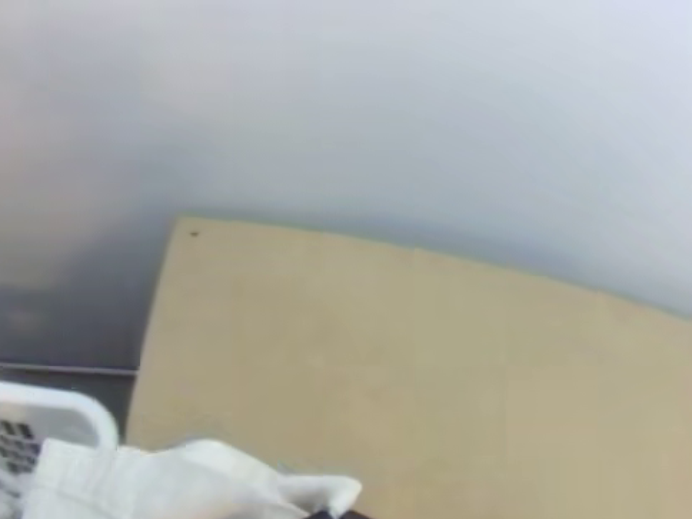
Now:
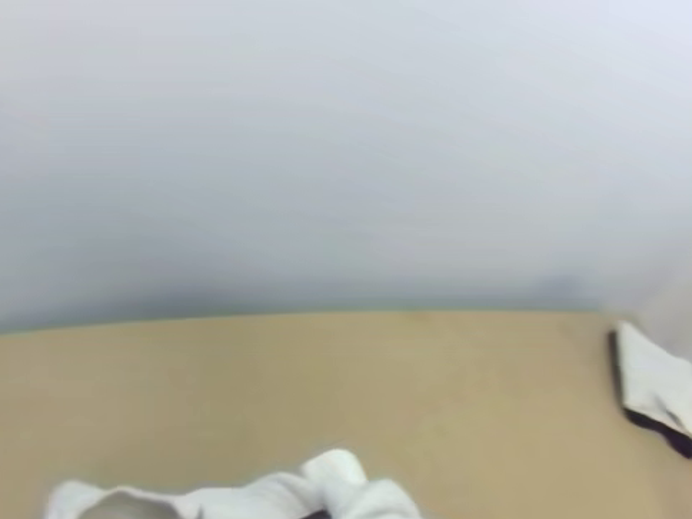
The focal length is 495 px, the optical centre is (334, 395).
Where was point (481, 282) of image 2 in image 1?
[675, 290]
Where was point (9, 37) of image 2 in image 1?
out of view
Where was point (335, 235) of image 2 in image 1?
[569, 207]
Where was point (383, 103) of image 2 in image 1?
[635, 96]
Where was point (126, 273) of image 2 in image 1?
[378, 193]
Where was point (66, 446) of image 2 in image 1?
[297, 332]
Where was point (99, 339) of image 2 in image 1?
[339, 247]
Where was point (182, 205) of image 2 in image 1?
[448, 141]
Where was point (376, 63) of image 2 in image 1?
[636, 59]
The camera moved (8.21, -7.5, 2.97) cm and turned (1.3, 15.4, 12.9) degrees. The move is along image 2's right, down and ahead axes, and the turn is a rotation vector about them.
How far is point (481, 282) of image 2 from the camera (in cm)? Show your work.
Match in image 1: (675, 290)
Lens distortion: too large to triangulate
Estimated depth ≈ 76.6 cm
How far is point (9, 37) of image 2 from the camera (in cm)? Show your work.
Match in image 1: out of view, so can't triangulate
Estimated depth ≈ 23.0 cm
